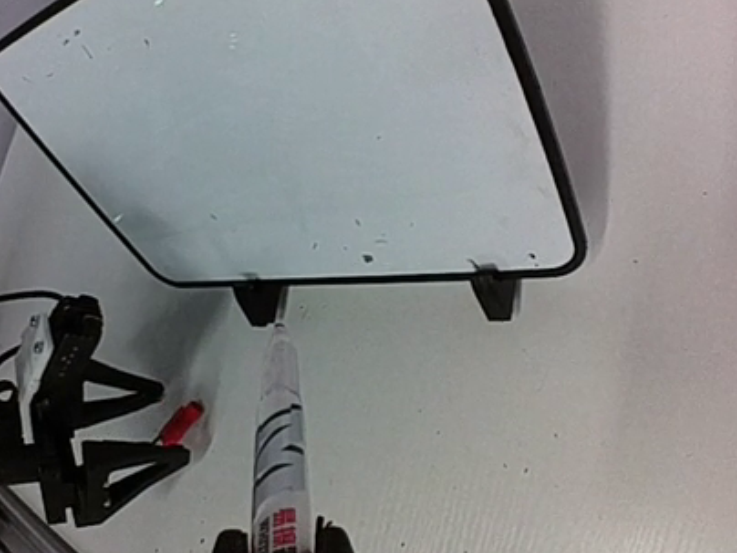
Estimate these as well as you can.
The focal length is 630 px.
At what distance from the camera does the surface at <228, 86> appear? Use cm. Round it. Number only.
27

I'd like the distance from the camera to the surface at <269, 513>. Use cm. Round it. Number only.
10

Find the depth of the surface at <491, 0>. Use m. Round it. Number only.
0.20

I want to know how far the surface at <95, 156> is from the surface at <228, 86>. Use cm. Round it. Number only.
12

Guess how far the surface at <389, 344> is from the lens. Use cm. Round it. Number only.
36

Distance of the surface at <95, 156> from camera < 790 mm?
yes

